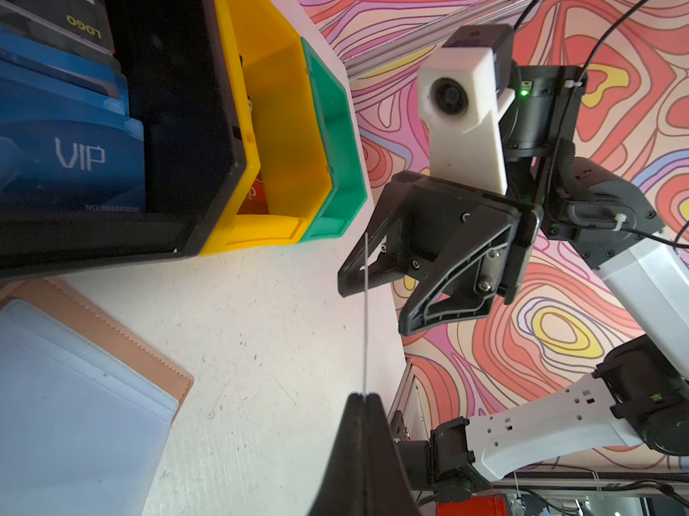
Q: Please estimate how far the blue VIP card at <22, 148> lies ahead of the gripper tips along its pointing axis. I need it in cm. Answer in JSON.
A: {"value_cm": 7}
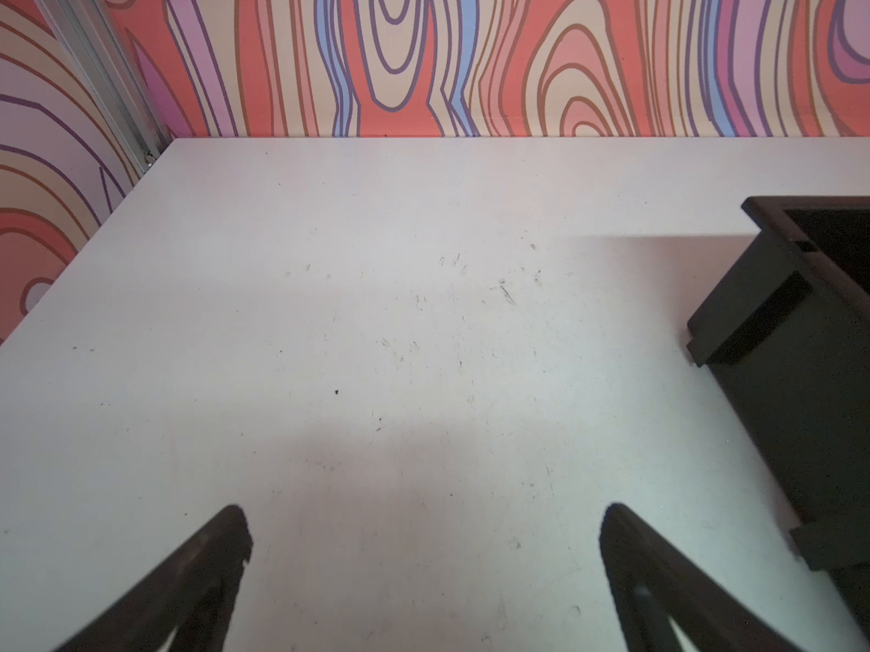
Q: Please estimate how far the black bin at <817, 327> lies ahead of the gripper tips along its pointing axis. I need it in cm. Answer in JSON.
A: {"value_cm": 7}
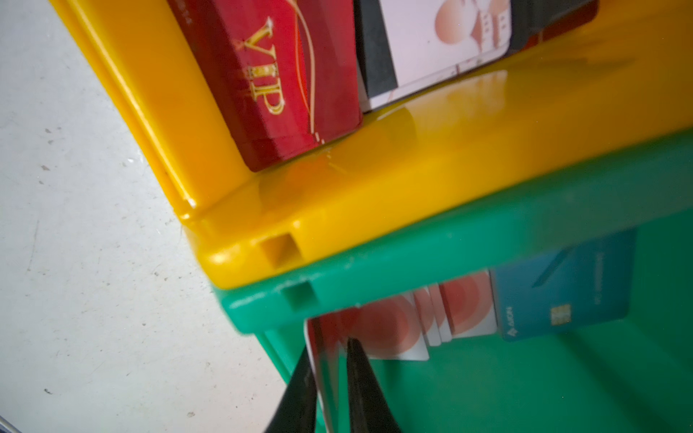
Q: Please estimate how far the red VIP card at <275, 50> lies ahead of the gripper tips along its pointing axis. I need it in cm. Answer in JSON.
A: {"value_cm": 4}
